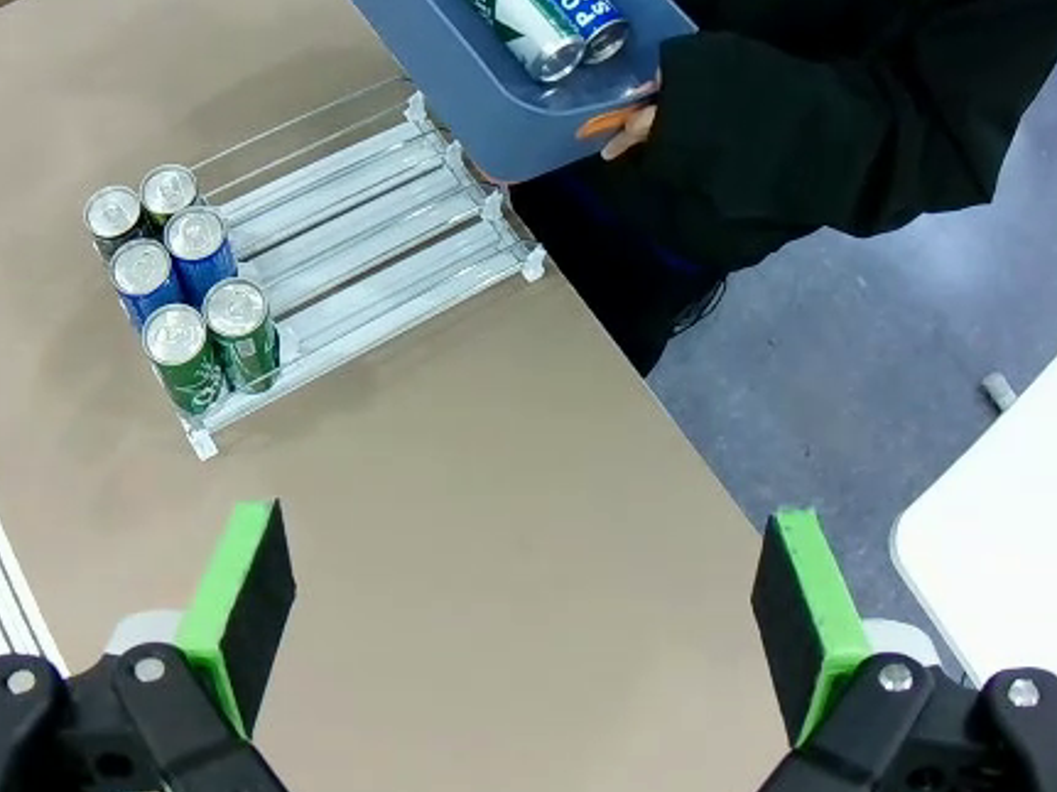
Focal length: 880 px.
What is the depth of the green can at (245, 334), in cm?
70.1
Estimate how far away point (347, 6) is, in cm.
102.6
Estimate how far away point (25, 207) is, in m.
0.841
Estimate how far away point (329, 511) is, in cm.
74.6
